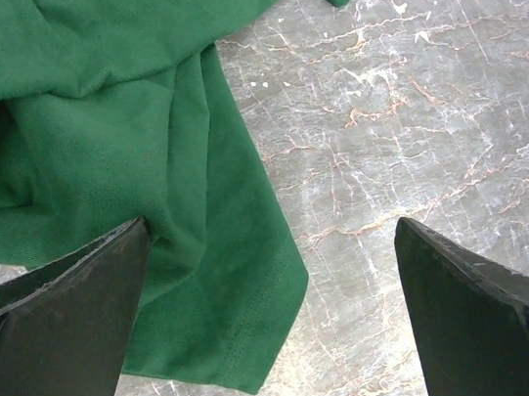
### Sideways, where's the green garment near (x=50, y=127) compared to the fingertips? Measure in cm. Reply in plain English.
It's 8.2 cm left.

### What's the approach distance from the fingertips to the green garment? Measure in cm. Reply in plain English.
Around 3.3 cm forward.

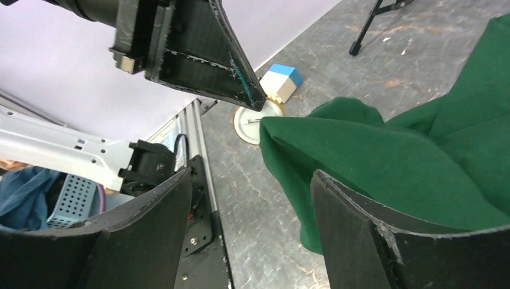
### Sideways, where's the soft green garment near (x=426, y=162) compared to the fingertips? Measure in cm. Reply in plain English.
It's 14.9 cm right.

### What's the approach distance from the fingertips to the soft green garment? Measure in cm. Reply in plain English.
Around 4.7 cm forward.

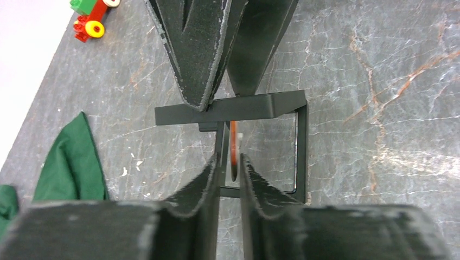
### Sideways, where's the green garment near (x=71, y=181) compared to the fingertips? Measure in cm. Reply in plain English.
It's 21.4 cm left.

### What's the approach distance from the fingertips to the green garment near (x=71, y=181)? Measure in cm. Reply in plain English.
Around 6.5 cm forward.

